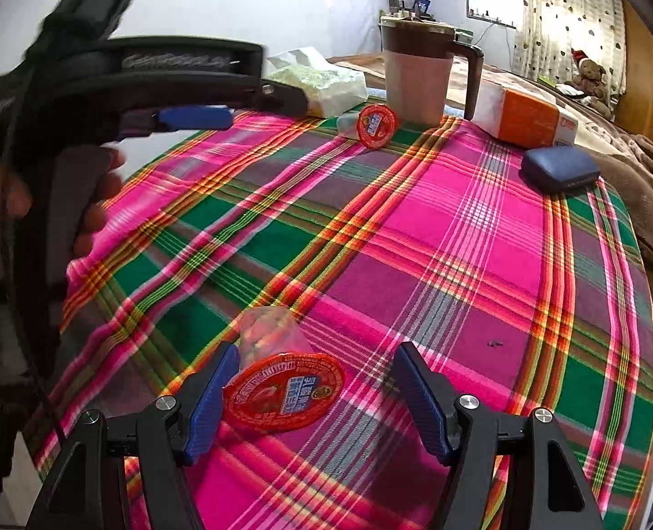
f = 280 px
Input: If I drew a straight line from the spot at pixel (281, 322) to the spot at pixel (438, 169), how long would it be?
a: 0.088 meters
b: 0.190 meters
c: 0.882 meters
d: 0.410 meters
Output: b
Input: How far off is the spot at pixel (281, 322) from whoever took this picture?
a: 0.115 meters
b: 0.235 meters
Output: a
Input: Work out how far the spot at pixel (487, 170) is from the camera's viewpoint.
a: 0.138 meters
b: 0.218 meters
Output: b
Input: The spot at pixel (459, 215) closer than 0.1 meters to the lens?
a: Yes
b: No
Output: b
